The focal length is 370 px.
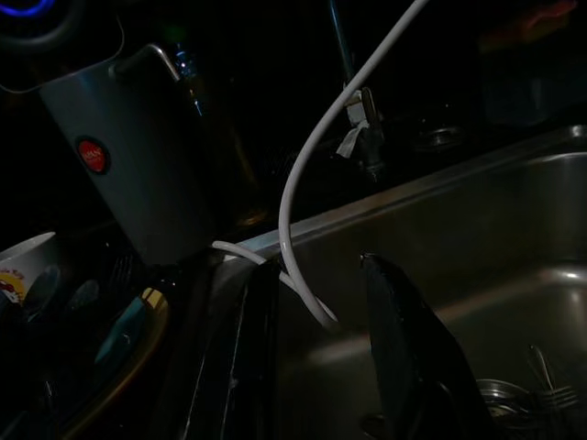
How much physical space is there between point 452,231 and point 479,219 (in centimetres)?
3.9

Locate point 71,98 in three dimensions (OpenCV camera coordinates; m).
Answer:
(-0.243, -0.121, 0.402)

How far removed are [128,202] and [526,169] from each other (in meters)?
0.506

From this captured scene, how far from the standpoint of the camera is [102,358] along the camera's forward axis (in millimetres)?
286

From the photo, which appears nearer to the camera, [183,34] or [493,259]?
[183,34]

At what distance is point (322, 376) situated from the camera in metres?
0.510

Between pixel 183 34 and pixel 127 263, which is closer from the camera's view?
pixel 183 34

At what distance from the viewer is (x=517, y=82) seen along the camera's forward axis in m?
0.500

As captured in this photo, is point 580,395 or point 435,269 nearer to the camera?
point 580,395

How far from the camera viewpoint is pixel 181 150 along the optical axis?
468 millimetres

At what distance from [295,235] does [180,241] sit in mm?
151

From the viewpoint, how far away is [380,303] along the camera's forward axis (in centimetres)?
8.9

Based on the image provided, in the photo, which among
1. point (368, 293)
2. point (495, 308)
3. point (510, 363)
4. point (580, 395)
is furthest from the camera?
point (495, 308)

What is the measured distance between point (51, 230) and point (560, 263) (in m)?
0.769

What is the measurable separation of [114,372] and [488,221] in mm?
475

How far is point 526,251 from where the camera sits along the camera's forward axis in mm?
518

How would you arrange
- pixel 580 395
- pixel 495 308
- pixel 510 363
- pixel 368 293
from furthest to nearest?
pixel 495 308 → pixel 510 363 → pixel 580 395 → pixel 368 293

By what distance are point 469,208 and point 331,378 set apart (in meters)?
0.298

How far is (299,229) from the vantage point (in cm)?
50.7

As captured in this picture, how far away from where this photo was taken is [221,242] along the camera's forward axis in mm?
503

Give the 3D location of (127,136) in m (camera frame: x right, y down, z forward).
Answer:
(-0.189, -0.084, 0.417)

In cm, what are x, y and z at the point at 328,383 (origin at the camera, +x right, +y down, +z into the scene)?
(4.7, 23.5, 49.9)

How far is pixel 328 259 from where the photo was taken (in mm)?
505
